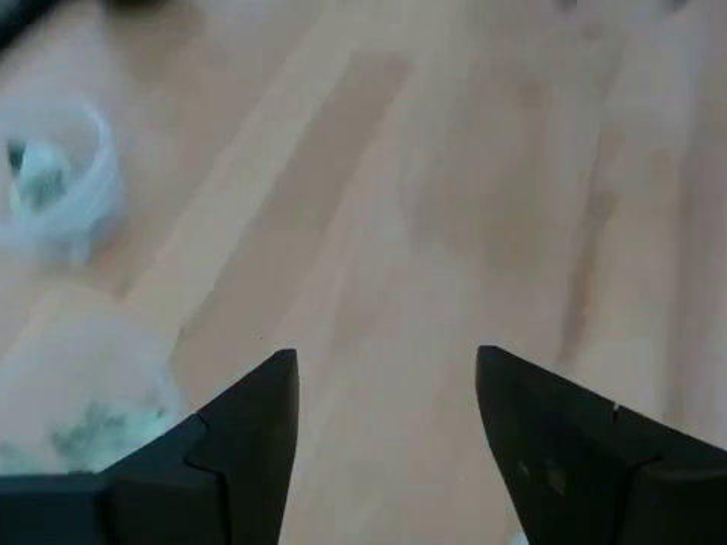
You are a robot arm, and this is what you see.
**Question:** Verify: the spot at [267, 295] has smaller depth from the camera than the spot at [223, 176]. Answer yes or no.
**Answer:** Yes.

**Question:** Where along the depth axis is the spot at [180, 147], counting from the camera, in mm?
**Answer:** 334

**Question:** What is the distance between the camera and the spot at [290, 276], in mm?
**Answer:** 278

**Question:** Say how far the spot at [712, 96] is from the spot at [290, 276]. Use mm.
**Answer:** 293

**Question:** Is the spot at [52, 165] farther from the camera than the spot at [647, 58]? Answer yes or no.
**Answer:** No.

**Question:** Please tell me the depth of the spot at [712, 96] as seen from the camera. Use mm.
**Answer:** 324

